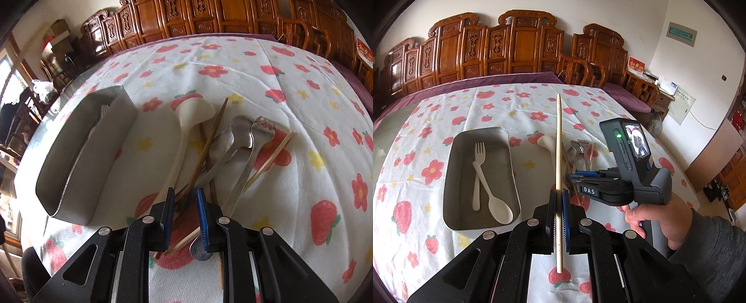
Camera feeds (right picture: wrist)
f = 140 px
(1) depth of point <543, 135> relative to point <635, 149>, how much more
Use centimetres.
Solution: 22 centimetres
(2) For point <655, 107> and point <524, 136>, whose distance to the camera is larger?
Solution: point <655, 107>
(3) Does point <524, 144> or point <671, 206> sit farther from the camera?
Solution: point <524, 144>
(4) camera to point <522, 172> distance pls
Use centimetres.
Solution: 28 centimetres
